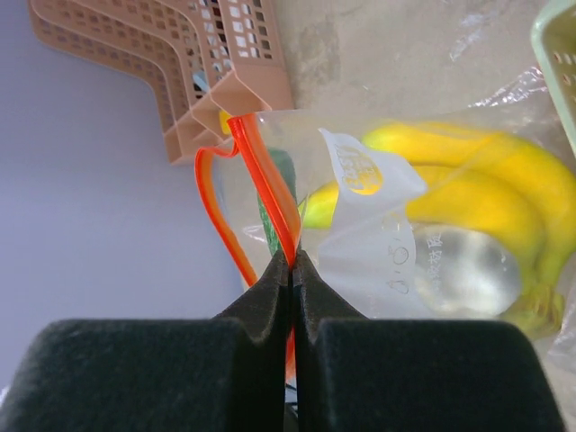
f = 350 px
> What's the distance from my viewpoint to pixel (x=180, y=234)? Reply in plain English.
Approximately 29.3 inches.
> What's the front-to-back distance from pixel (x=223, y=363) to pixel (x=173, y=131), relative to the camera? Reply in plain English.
Close to 26.0 inches.
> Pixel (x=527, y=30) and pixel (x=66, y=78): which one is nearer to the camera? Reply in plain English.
I'd say pixel (x=527, y=30).
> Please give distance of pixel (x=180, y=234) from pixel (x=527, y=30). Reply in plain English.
About 25.8 inches.
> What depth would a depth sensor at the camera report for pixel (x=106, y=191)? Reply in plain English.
Around 26.3 inches.
